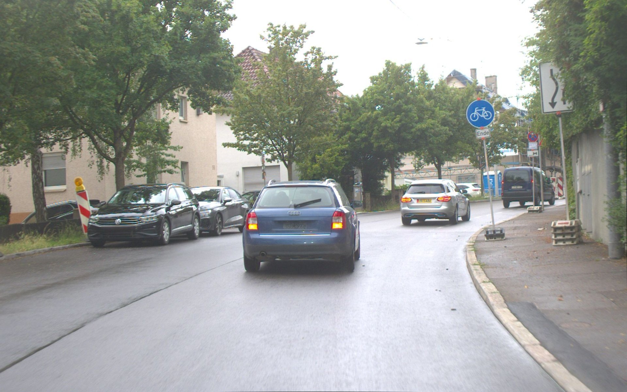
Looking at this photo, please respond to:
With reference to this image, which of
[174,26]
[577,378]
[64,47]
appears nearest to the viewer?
[577,378]

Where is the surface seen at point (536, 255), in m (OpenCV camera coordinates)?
(3.73, 1.05, 18.58)

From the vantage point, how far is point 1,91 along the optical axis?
23712mm

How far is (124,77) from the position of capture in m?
30.5

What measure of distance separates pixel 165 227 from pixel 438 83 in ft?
136

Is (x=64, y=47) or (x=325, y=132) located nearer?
(x=64, y=47)

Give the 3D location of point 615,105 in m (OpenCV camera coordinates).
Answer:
(4.45, -1.26, 16.36)

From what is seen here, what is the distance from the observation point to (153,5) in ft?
108

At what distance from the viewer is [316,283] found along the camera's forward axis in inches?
604

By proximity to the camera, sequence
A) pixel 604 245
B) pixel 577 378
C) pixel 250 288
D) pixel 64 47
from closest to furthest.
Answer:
1. pixel 577 378
2. pixel 250 288
3. pixel 604 245
4. pixel 64 47

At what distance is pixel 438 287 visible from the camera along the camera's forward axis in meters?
14.6

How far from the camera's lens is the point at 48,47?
2442cm

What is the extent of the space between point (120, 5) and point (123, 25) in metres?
0.72

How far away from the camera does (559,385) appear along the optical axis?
7906mm

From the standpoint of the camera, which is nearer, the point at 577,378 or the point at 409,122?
the point at 577,378

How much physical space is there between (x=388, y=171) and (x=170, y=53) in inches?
1446

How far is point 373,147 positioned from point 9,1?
35.5 metres

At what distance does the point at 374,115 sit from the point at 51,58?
116ft

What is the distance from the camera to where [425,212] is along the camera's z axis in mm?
35202

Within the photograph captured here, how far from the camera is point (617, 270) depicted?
48.0ft

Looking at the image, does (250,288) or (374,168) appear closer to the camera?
(250,288)

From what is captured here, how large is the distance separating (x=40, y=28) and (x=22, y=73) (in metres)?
1.07

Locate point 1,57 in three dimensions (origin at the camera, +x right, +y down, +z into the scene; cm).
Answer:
(-652, -282, 2353)
